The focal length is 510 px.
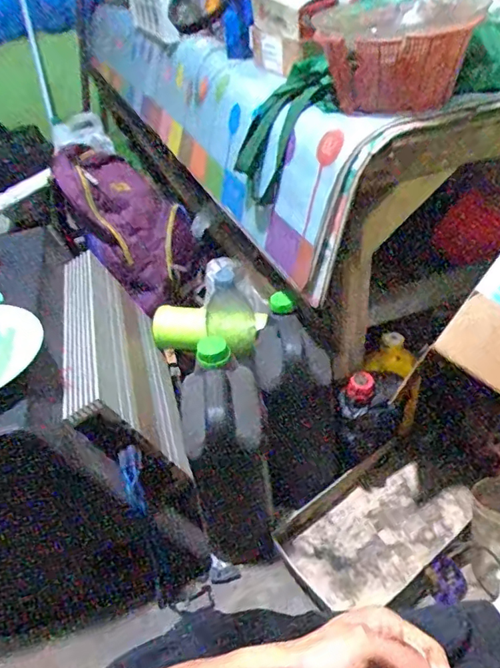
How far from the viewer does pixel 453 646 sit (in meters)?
0.592

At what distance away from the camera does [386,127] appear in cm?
61.3

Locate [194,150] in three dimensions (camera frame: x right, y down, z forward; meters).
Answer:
(-0.125, -0.410, 1.145)

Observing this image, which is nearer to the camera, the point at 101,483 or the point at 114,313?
the point at 101,483

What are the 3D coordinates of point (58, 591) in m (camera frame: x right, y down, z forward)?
(-0.283, 0.379, 0.754)

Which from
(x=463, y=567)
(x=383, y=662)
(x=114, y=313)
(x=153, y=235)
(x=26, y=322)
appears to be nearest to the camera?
(x=383, y=662)

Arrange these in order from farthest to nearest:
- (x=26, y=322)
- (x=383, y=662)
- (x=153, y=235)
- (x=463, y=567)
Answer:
1. (x=153, y=235)
2. (x=463, y=567)
3. (x=26, y=322)
4. (x=383, y=662)

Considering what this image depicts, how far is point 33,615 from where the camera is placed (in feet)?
2.473

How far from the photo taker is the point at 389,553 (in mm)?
815

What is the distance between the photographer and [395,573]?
0.784m

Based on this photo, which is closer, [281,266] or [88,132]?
[281,266]

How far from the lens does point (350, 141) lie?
633mm

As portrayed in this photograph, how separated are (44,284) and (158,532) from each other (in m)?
0.505

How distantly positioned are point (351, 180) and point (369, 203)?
0.171ft

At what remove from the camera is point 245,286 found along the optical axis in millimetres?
1091

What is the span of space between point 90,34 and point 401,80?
1.131 meters

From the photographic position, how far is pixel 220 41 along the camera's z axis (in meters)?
1.033

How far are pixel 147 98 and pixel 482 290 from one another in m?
1.204

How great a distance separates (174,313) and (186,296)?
276mm

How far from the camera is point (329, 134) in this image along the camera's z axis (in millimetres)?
651

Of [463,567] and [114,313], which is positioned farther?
[114,313]

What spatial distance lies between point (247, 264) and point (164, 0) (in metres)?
0.715

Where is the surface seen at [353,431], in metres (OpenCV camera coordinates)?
(0.172, 0.161, 0.847)
